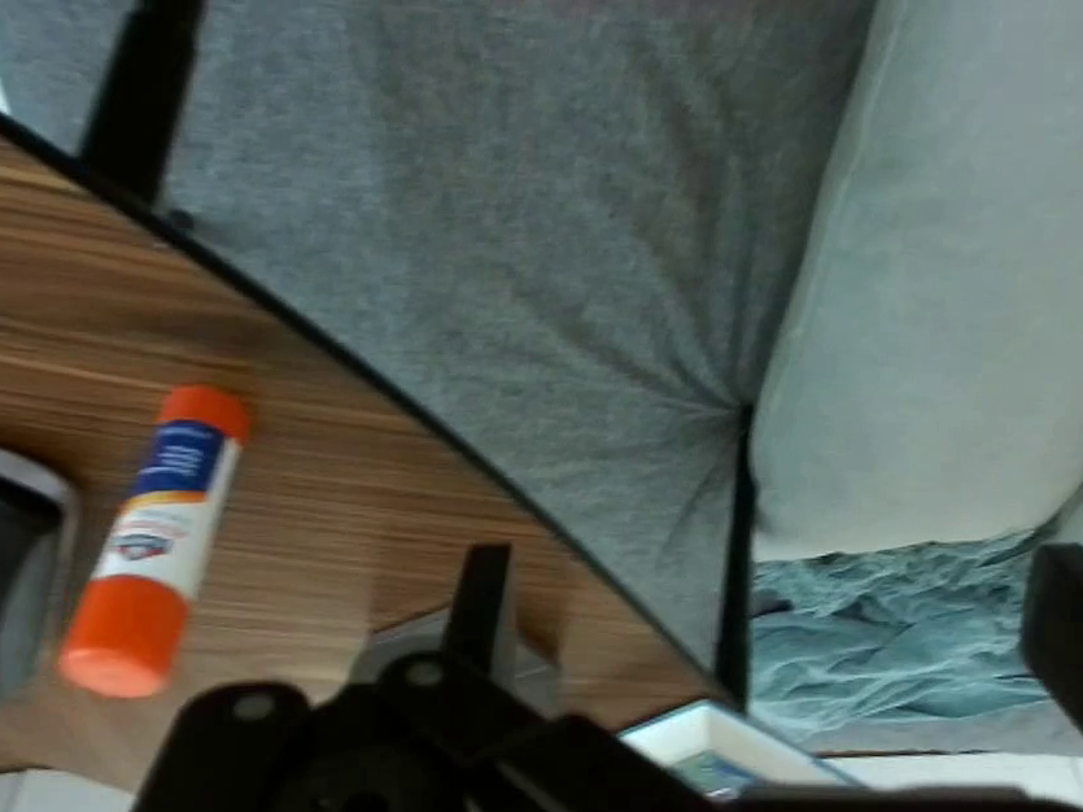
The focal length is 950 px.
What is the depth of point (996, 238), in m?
0.647
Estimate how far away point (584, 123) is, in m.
0.789
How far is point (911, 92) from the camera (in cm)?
61.3
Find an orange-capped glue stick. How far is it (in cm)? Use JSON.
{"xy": [117, 653], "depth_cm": 26.8}
